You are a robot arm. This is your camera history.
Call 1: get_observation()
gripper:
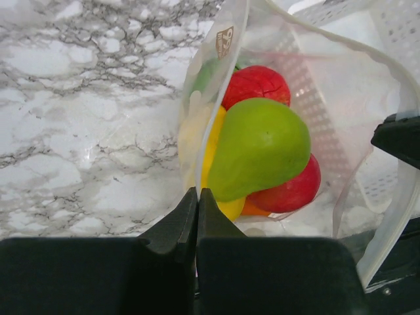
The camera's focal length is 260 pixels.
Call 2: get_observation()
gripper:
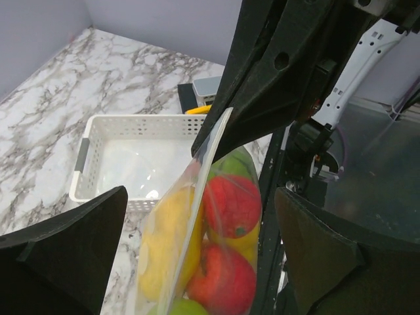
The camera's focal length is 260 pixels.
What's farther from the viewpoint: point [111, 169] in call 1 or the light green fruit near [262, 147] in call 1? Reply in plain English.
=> Measured from the camera, the farther of point [111, 169] in call 1 and the light green fruit near [262, 147] in call 1 is point [111, 169] in call 1.
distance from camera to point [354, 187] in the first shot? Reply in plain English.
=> Point [354, 187] in the first shot appears at a camera distance of 411 millimetres.
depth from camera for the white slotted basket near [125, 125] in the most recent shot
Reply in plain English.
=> From where the picture was taken, the white slotted basket near [125, 125] in the most recent shot is about 597 millimetres away.
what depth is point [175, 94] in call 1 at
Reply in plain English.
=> Point [175, 94] in call 1 sits 382 millimetres from the camera.
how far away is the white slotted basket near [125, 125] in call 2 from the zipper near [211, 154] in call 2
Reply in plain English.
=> The real-world distance between the zipper near [211, 154] in call 2 and the white slotted basket near [125, 125] in call 2 is approximately 490 millimetres.
